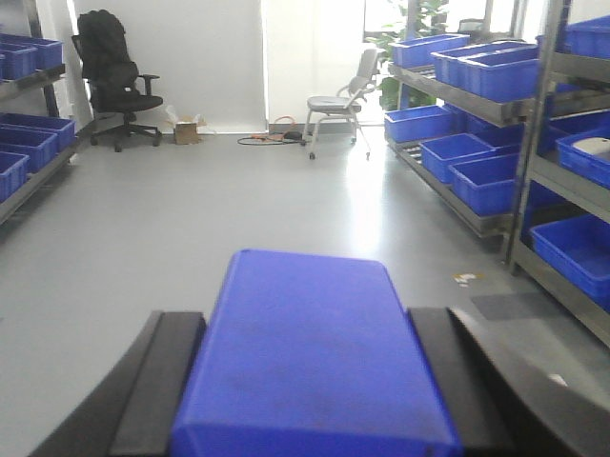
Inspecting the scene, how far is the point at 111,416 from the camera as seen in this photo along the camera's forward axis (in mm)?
75

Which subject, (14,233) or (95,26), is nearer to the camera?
(14,233)

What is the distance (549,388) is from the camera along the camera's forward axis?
77 millimetres

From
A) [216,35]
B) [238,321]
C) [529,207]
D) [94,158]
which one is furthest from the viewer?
[216,35]

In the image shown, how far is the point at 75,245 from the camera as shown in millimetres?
2426

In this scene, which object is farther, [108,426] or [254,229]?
[254,229]

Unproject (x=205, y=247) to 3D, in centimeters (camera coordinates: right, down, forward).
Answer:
(-49.9, 17.8, 239.9)

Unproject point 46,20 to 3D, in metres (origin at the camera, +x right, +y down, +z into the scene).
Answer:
(-1.910, -1.427, 3.541)

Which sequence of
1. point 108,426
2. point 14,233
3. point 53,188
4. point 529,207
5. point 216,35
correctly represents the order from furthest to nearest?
point 216,35, point 53,188, point 14,233, point 529,207, point 108,426

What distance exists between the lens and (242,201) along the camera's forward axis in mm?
2973

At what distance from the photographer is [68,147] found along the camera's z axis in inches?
129.70

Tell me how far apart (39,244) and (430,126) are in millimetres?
2596

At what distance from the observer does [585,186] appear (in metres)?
1.642

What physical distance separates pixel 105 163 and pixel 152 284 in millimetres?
1940

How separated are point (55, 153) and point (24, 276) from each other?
118.9 centimetres

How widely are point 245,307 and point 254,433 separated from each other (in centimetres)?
3.2

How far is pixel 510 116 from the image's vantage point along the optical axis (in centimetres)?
204.7

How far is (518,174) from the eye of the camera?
2045 mm

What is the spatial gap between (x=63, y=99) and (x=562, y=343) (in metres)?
3.709

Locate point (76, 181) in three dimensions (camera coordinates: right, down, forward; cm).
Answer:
(-157.6, -21.4, 330.8)

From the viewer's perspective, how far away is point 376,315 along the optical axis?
0.327ft

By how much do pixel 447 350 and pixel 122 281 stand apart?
2.197m

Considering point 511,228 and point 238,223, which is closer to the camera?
point 511,228
